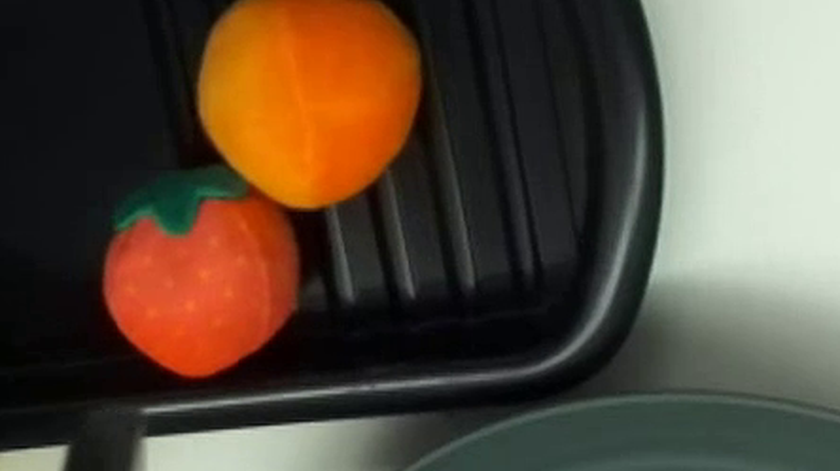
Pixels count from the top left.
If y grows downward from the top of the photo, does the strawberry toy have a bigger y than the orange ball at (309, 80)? yes
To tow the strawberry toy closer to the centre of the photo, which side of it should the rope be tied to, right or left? right
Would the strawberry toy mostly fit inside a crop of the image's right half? no
